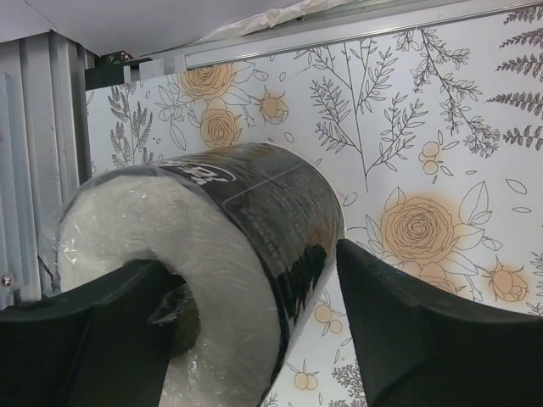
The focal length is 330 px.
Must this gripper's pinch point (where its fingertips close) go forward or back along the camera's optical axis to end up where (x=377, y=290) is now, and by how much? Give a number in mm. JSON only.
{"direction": "back", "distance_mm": 50}

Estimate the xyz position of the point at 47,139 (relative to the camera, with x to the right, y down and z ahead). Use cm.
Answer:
(-17.1, -5.3, 26.0)

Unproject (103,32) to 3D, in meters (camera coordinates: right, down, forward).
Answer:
(-0.120, -0.129, 0.245)

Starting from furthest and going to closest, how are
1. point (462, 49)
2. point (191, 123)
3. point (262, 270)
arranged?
point (191, 123) → point (462, 49) → point (262, 270)

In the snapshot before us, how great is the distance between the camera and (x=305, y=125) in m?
0.211

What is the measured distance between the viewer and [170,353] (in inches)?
4.61

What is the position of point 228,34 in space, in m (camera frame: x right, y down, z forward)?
(-0.026, -0.125, 0.239)

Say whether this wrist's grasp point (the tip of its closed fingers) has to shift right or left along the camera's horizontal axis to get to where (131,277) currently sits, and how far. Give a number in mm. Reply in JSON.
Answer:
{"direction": "left", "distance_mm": 37}

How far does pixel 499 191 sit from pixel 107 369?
206 millimetres

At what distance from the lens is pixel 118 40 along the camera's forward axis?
25.5cm

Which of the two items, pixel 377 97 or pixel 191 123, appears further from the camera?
pixel 191 123

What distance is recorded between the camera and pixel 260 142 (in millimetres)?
218

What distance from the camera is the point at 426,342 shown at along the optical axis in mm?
70

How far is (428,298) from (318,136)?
14.5 cm

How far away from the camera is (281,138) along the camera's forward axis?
0.215 m

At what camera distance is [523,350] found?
1.89 inches

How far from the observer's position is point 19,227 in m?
0.269

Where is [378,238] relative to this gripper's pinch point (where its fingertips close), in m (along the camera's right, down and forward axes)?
(0.071, 0.001, 0.052)

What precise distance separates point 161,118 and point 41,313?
0.194 m

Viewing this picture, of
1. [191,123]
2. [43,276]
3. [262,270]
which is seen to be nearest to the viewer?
[262,270]

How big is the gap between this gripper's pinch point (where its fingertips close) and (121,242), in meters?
0.062

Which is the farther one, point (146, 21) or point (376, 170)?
point (146, 21)

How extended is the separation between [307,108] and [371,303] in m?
0.140

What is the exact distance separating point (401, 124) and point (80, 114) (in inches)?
9.18

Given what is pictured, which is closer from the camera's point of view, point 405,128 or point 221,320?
point 221,320

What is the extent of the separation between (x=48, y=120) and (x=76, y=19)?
80mm

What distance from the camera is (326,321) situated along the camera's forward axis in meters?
0.210
